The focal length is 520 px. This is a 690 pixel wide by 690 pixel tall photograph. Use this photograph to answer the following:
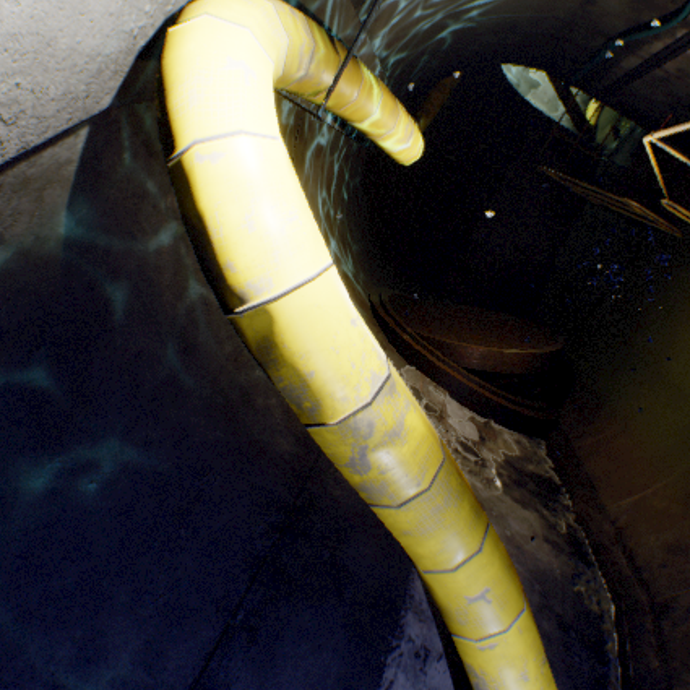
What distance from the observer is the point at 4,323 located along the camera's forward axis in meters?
2.15

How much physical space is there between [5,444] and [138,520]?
736 mm

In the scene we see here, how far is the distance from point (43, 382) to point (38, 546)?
695 mm

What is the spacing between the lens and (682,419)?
511 centimetres

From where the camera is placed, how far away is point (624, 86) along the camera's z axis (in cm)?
690

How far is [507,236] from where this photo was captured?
13.0 metres

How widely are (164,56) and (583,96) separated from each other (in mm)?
18088

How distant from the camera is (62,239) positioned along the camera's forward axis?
7.44 feet

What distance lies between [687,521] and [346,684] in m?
3.19

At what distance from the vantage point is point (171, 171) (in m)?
1.73

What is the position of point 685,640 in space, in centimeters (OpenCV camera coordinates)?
(236, 202, 353)

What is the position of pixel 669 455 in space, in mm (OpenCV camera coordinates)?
(3226, 1077, 4959)

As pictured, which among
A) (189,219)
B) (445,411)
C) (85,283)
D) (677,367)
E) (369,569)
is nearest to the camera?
(189,219)

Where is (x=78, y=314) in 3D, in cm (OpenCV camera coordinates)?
(-118, -15, 242)

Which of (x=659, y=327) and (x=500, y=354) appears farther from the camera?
(x=659, y=327)

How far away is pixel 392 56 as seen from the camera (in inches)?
232

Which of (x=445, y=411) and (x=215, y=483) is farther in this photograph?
(x=445, y=411)

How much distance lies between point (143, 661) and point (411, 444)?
5.61ft

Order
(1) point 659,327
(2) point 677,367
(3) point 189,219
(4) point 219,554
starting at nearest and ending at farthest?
(3) point 189,219
(4) point 219,554
(2) point 677,367
(1) point 659,327

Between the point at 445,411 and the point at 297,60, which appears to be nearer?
the point at 297,60

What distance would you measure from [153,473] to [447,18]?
580 centimetres

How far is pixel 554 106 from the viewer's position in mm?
15599

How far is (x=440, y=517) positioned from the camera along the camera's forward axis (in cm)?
219
